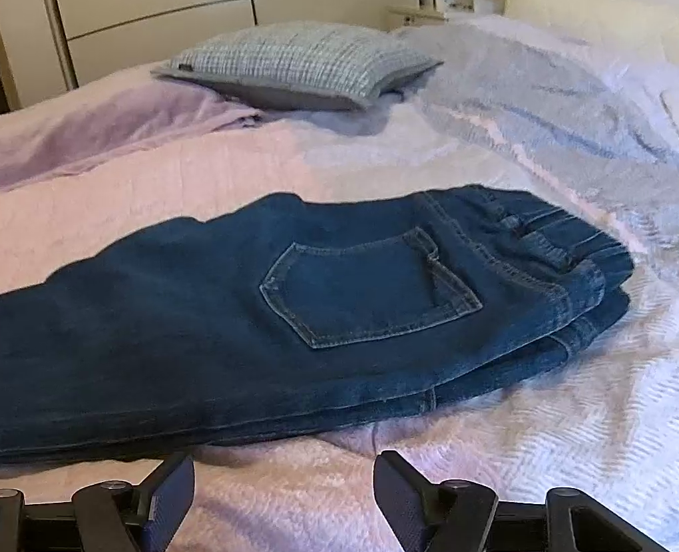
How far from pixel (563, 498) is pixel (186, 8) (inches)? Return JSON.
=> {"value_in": 92.6}
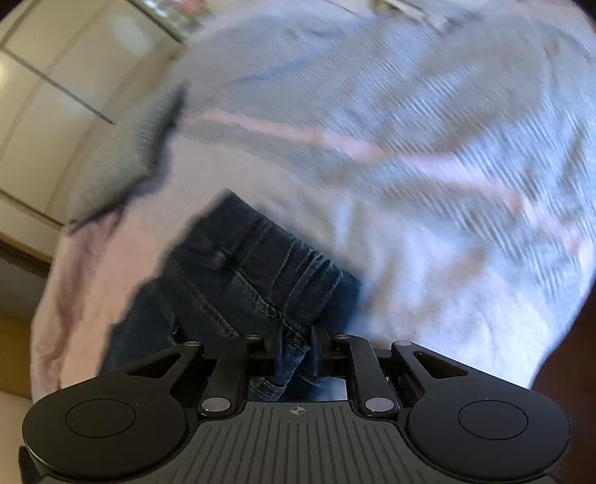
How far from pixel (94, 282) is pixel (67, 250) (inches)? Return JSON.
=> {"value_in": 6.3}
